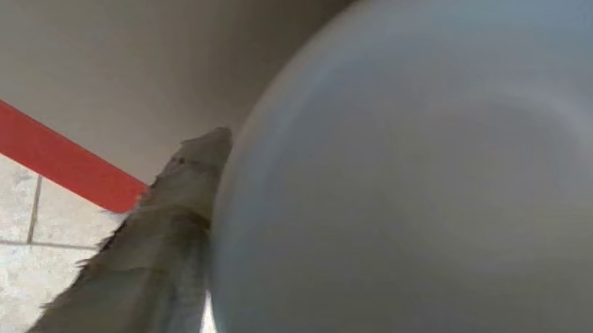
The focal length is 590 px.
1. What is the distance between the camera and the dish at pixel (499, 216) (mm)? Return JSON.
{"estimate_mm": 158}
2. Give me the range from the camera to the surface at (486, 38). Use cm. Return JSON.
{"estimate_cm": 13.0}
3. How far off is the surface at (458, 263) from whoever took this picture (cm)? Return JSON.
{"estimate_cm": 16.1}
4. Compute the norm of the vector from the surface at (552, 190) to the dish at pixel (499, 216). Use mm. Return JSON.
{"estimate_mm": 16}
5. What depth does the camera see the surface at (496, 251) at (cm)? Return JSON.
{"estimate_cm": 16.1}
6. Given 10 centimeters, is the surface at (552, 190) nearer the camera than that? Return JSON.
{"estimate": false}
